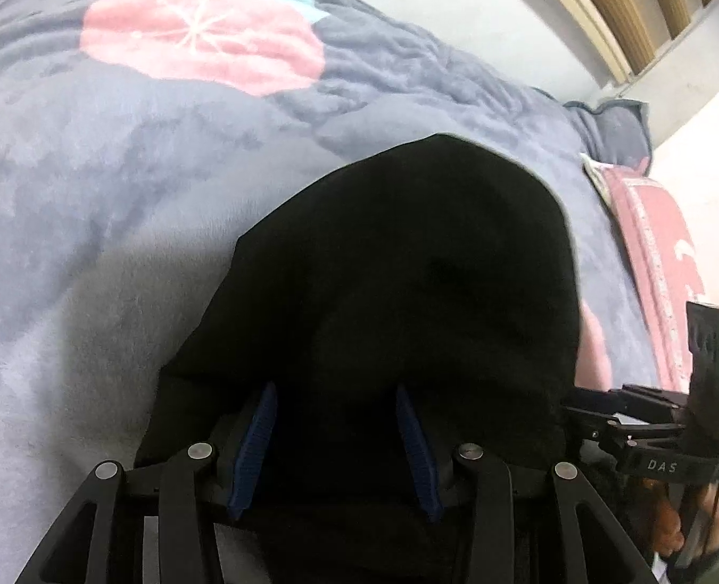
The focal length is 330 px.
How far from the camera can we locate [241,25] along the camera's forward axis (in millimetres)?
197

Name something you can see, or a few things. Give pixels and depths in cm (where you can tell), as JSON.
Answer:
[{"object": "pink pillow", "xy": [660, 258]}, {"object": "black garment", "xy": [399, 268], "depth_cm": 11.9}]

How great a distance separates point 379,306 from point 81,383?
4.55 inches

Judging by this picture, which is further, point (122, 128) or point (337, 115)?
point (337, 115)

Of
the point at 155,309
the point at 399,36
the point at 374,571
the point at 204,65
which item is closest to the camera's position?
the point at 374,571

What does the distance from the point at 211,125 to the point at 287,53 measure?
12.1cm

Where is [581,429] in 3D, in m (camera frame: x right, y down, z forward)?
(0.133, 0.079, 0.149)

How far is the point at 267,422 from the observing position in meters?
0.10

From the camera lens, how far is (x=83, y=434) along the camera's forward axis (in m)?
0.08

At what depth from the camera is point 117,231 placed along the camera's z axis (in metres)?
0.11

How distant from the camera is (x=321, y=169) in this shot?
0.18 m

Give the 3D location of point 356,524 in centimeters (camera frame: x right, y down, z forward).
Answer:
(0.0, 7.7, 9.0)

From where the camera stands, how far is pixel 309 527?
0.09 metres

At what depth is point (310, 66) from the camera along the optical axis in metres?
0.22

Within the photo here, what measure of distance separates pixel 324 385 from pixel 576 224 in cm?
41.9

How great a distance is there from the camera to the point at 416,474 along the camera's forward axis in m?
0.08

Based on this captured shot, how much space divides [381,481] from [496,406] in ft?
0.16
